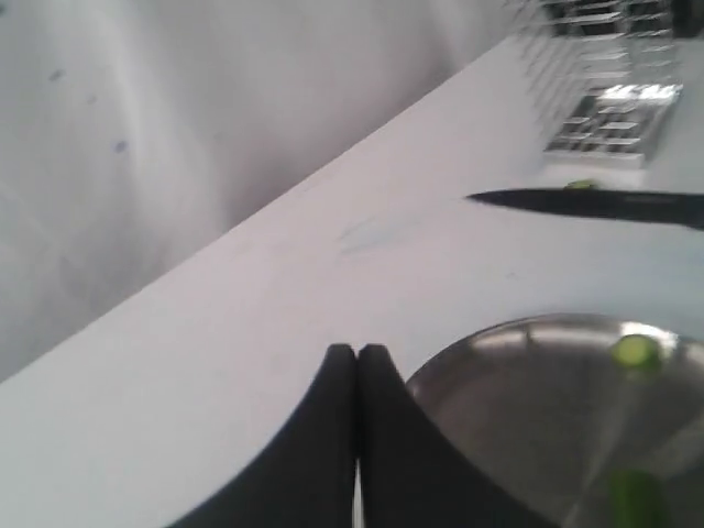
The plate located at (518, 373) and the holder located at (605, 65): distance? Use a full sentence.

The direct distance between the plate located at (518, 373) and the holder located at (605, 65) works out to 50.6 cm.

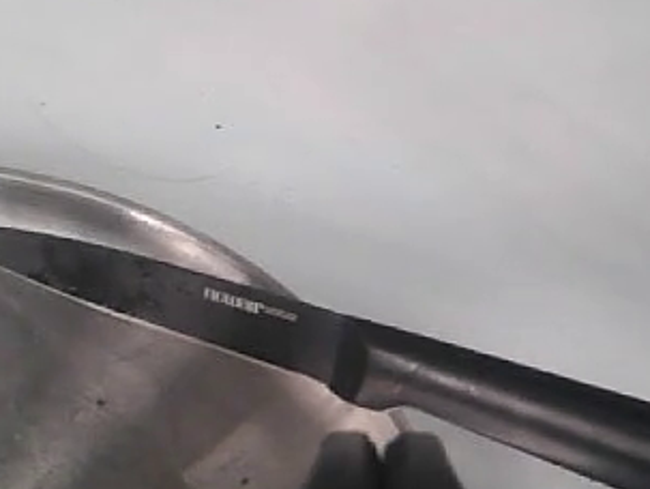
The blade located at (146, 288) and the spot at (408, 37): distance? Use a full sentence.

The direct distance between the blade located at (146, 288) and the spot at (408, 37) works out to 17.9 cm.

